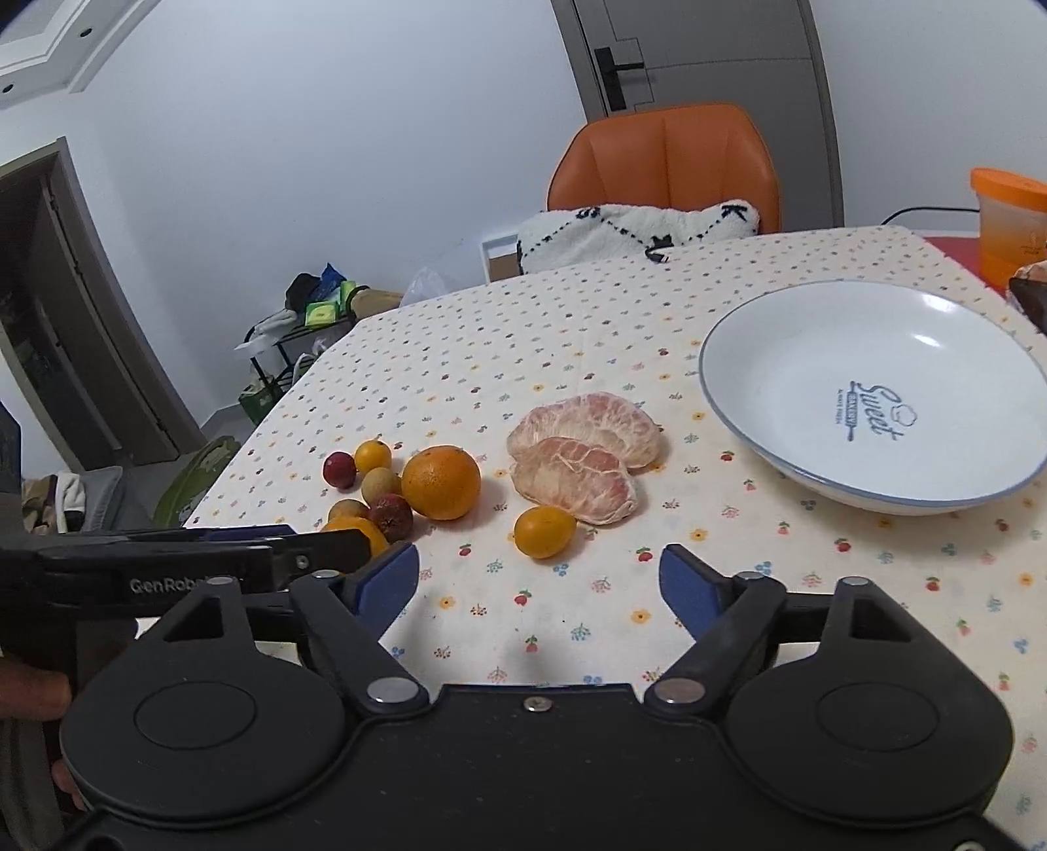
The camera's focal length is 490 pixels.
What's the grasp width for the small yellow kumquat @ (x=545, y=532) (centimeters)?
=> Around 2.6 centimeters
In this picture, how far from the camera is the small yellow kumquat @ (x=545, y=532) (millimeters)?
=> Around 213 millimeters
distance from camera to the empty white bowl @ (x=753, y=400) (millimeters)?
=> Around 247 millimeters
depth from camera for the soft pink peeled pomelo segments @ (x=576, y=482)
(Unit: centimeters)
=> Around 23.5 centimeters
